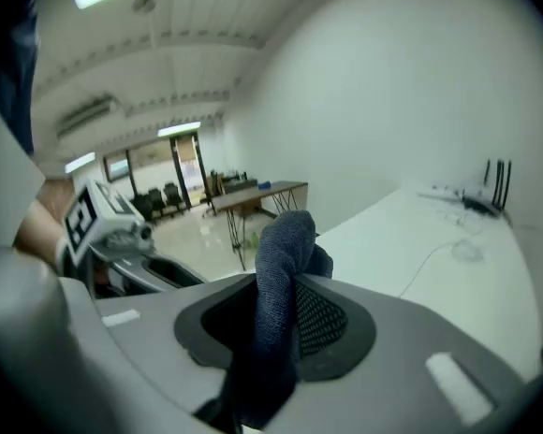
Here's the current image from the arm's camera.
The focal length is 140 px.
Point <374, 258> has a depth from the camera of 28.9 cm.
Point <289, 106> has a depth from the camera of 124.1 cm.
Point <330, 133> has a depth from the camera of 98.9 cm.
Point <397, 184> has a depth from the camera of 70.3 cm.
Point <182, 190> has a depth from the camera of 422.3 cm.
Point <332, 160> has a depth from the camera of 108.1 cm.
